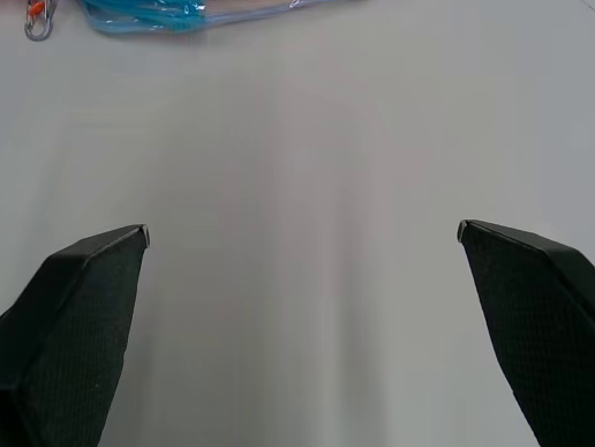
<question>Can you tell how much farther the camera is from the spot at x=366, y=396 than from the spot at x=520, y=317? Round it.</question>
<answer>about 8 cm</answer>
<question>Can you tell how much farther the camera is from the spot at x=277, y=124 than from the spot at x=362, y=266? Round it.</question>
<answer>about 3 cm</answer>
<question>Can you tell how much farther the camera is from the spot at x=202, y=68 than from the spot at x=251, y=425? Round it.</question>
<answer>about 7 cm</answer>
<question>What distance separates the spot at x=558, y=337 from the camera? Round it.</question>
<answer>about 7 cm</answer>
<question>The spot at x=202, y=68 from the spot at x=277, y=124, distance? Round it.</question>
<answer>about 5 cm</answer>
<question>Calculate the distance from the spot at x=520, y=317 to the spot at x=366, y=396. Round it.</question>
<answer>about 10 cm</answer>
